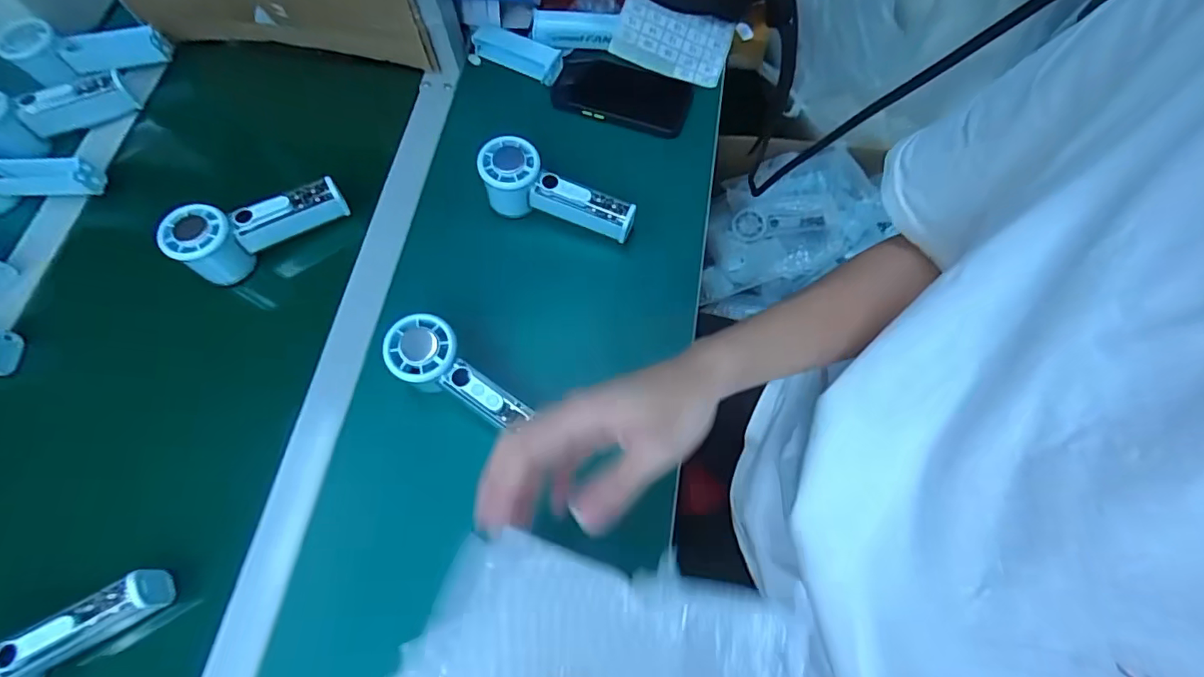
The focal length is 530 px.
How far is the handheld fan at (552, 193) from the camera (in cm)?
50.8
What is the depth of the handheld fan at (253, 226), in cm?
50.7
